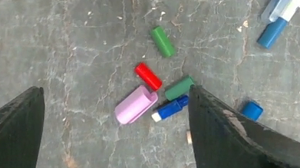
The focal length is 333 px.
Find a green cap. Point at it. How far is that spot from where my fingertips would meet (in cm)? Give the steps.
Where the fingertips would meet: at (115, 93), depth ≈ 14.9 cm
Green cap: at (179, 88), depth ≈ 32.5 cm
Forward = object depth - fingertip depth = 32.5 - 14.9 = 17.6 cm
Right of the fingertips ≈ 6.0 cm
Down from the fingertips ≈ 1.8 cm
Distance = √(forward² + right² + down²) = √(17.6² + 6.0² + 1.8²) = 18.7 cm
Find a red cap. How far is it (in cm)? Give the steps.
Position in the image: (147, 75)
Opposite edges: (137, 65), (159, 87)
Span in the image = √((159 - 137)² + (87 - 65)²) = 31 px
Actual span ≈ 3.0 cm
Depth = focal length × actual span / span in the image = 333 × 3.0 / 31 = 32.2 cm
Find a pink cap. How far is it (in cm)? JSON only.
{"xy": [135, 104], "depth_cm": 32.5}
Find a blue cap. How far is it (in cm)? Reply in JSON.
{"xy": [170, 108], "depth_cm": 32.7}
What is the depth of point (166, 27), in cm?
33.0
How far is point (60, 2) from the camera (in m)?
0.348
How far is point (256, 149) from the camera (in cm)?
7.9
